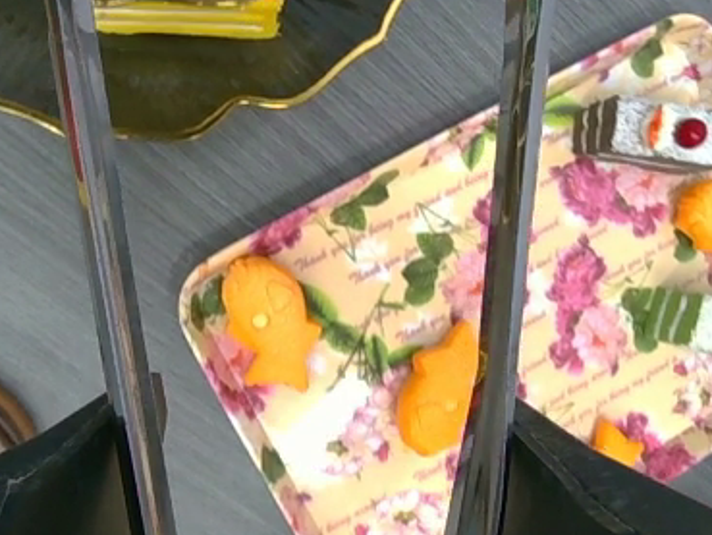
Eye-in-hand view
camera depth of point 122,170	316 millimeters
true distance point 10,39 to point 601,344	300 millimeters
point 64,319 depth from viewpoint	313 millimeters
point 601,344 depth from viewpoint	385 millimeters
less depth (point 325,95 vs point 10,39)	point 10,39
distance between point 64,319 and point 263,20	147 millimeters
